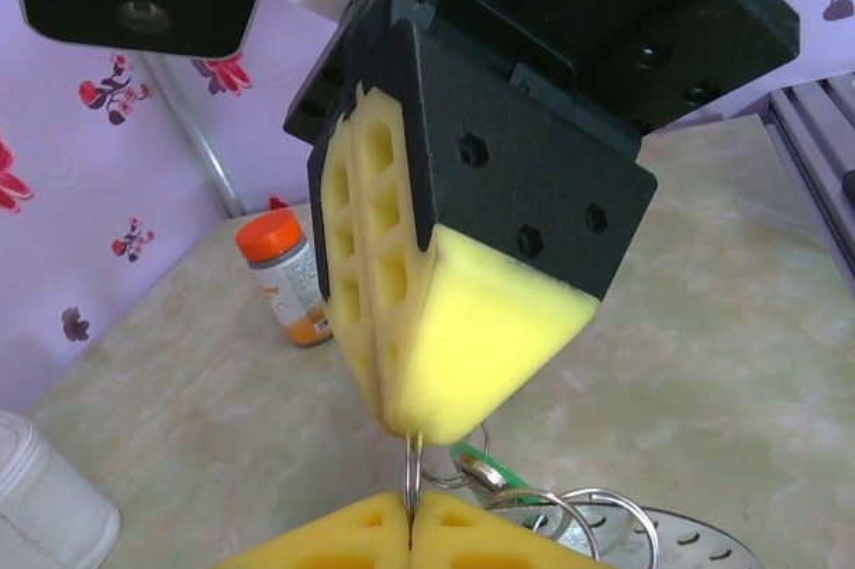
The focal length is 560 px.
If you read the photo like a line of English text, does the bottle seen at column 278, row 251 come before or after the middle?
before
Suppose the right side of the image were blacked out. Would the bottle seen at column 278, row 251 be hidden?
no
